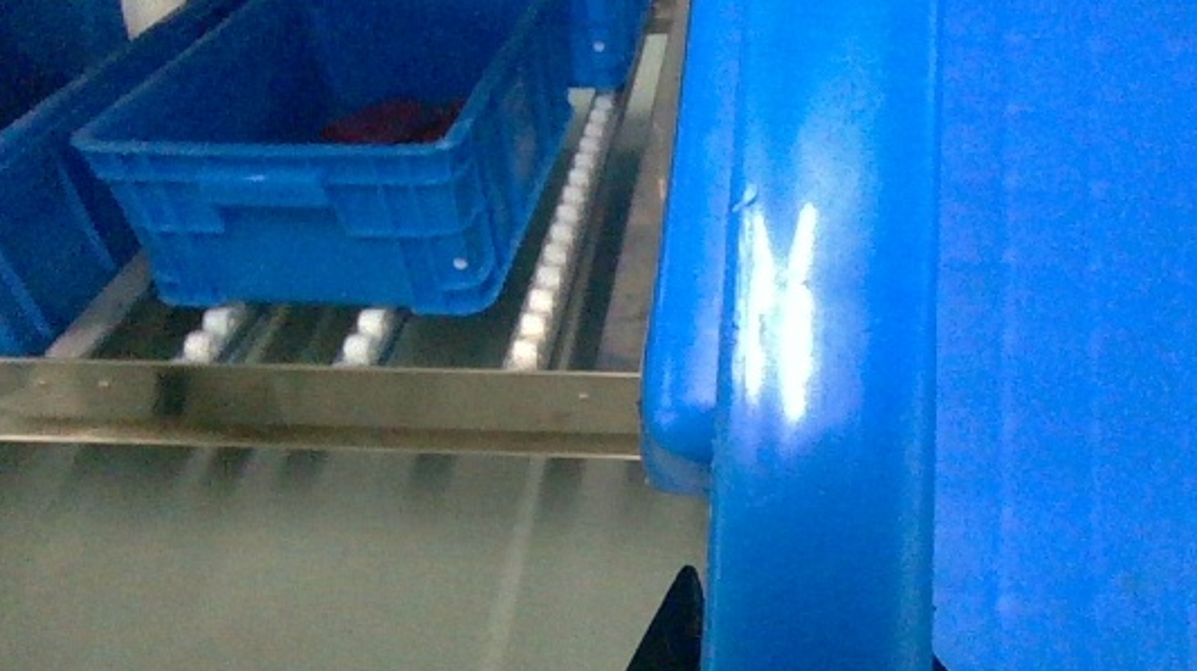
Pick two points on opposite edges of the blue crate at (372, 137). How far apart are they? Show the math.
Actual span ≈ 42.1 cm
Edges: (89, 127), (560, 144)
Span in the image = √((560 - 89)² + (144 - 127)²) = 471 px
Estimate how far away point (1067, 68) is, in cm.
24.5
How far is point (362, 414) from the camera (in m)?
0.73
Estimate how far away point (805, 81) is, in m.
0.07
